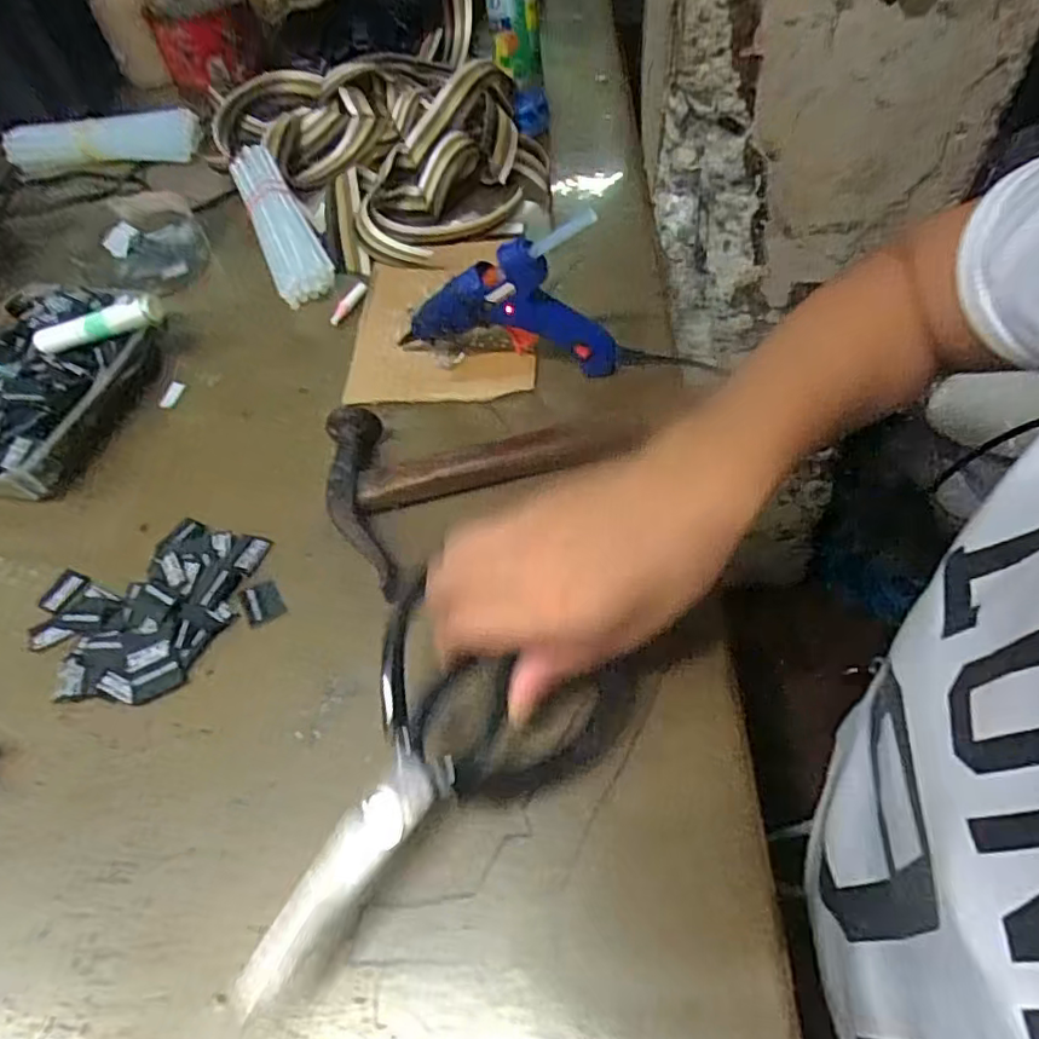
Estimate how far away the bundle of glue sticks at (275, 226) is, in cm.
56.8
